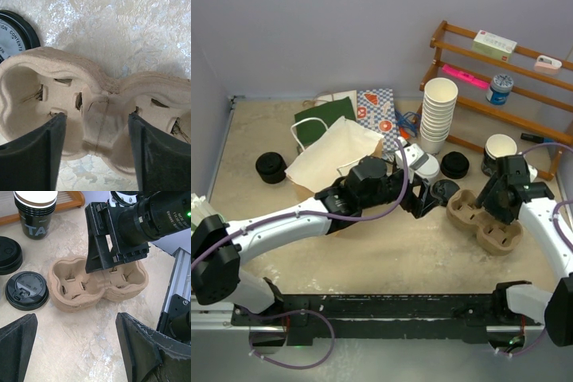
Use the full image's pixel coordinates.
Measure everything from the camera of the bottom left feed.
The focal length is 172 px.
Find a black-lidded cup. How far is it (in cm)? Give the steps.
Location: (0, 254)
Edge pixels: (0, 236), (0, 275)
Apparent span = 275 − 236 = 39 px
True span ≈ 8.8 cm
Distance = focal length × true span ÷ apparent span = 172 × 8.8 ÷ 39 = 38.8 cm
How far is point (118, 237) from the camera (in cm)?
25.0
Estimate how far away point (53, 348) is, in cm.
34.1
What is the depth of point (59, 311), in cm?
38.0
